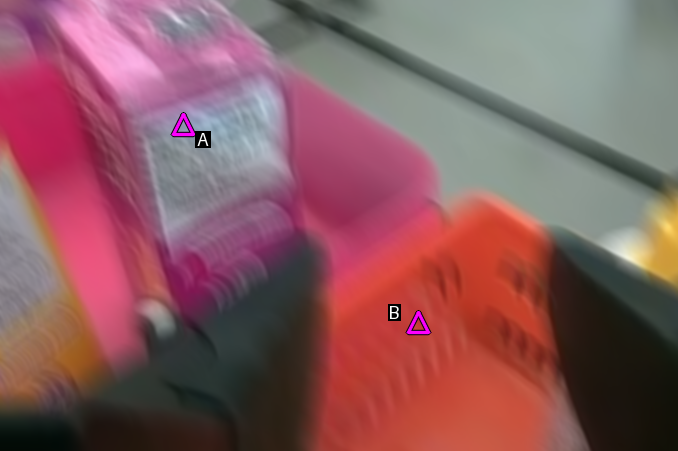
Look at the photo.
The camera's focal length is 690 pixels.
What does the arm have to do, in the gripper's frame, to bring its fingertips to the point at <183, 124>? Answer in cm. About 5.2 centimetres to the left, 0.5 centimetres up and 5.2 centimetres forward.
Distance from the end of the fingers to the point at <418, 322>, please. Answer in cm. 11.5 centimetres.
